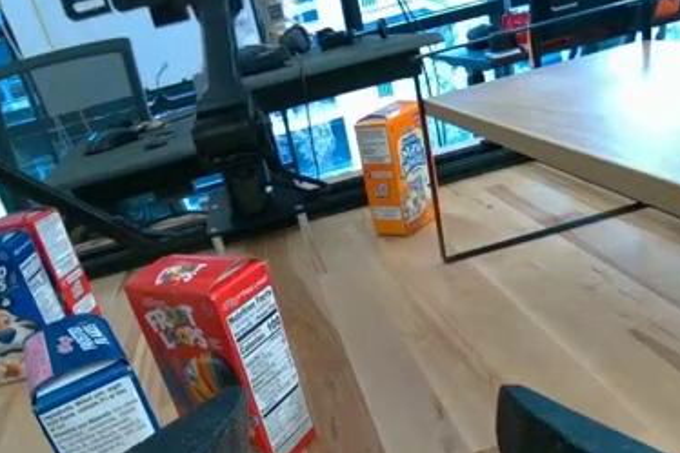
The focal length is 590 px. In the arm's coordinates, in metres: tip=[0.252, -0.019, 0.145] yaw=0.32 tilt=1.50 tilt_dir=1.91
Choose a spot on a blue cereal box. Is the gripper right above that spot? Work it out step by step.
Blue cereal box: pixel (97, 419)
Going straight down, the gripper lands: below the image
Gap right in the image ≈ -0.116 m
Gap up in the image ≈ 0.106 m
Image right, in the arm's axes = (cos(yaw), sin(yaw)) = (cos(0.32), sin(0.32)) = (0.949, 0.315)
Image up, in the arm's axes = (-sin(yaw), cos(yaw)) = (-0.315, 0.949)
Move = gap right × image right + gap up × image up = -0.116 × (0.949, 0.315) + 0.106 × (-0.315, 0.949) = (-0.143, 0.064) m
Target = tip + move = (0.252, -0.019) + (-0.143, 0.064) = (0.109, 0.045) m
Length of the move = √((-0.143)² + 0.064²) = 0.157 m
Lined up (within 0.02 m)? 0.157 ≥ 0.02, so no
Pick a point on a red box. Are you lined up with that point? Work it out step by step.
Red box: pixel (200, 297)
Going straight down, the gripper lands: below the image
Gap right in the image ≈ -0.080 m
Gap up in the image ≈ 0.174 m
Image right, in the arm's axes = (cos(yaw), sin(yaw)) = (cos(0.32), sin(0.32)) = (0.949, 0.315)
Image up, in the arm's axes = (-sin(yaw), cos(yaw)) = (-0.315, 0.949)
Move = gap right × image right + gap up × image up = -0.080 × (0.949, 0.315) + 0.174 × (-0.315, 0.949) = (-0.131, 0.140) m
Target = tip + move = (0.252, -0.019) + (-0.131, 0.140) = (0.121, 0.121) m
Length of the move = √((-0.131)² + 0.140²) = 0.192 m
Lined up (within 0.02 m)? 0.192 ≥ 0.02, so no
